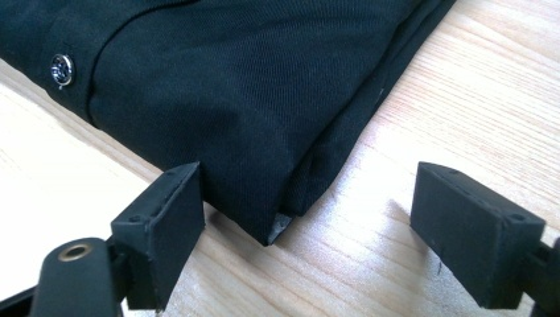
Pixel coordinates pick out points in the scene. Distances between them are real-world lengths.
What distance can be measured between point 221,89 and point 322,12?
0.185ft

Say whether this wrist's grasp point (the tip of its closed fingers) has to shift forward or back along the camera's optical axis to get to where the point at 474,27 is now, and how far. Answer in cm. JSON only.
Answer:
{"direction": "forward", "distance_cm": 4.5}

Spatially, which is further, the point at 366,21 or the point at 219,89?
the point at 366,21

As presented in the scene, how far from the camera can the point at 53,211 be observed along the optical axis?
110mm

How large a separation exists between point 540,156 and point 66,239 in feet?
0.626

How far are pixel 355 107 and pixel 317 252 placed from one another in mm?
54

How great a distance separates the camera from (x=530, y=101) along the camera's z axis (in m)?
0.132

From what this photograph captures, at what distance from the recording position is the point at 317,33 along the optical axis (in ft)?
0.354

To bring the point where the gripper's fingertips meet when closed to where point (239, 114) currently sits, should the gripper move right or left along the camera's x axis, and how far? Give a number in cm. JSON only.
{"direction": "left", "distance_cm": 2.1}

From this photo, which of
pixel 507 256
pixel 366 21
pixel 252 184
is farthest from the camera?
pixel 366 21

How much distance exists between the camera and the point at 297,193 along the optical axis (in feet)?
0.302

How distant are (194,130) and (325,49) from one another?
2.16 inches

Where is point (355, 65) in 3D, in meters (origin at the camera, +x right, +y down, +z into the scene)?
(0.028, -0.034, 0.103)

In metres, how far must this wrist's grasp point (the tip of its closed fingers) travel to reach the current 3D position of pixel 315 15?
0.066

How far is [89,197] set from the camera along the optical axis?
111mm

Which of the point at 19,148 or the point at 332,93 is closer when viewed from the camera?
the point at 332,93

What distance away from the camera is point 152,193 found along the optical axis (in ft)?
0.230

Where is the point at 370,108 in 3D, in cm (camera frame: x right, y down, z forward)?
(3.6, -2.0, 11.2)

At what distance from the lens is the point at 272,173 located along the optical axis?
0.083 m

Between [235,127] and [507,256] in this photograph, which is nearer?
[507,256]

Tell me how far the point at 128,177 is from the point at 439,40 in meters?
0.167

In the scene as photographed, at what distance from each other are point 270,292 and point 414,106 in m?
0.101

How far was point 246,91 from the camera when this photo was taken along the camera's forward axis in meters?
0.092

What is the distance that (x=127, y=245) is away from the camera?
0.060m

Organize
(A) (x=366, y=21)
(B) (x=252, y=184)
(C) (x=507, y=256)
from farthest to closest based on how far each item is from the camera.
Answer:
1. (A) (x=366, y=21)
2. (B) (x=252, y=184)
3. (C) (x=507, y=256)

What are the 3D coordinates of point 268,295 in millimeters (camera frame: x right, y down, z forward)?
(-3, 45, 95)

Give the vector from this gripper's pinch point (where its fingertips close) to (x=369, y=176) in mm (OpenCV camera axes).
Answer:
(27, -2, 1)
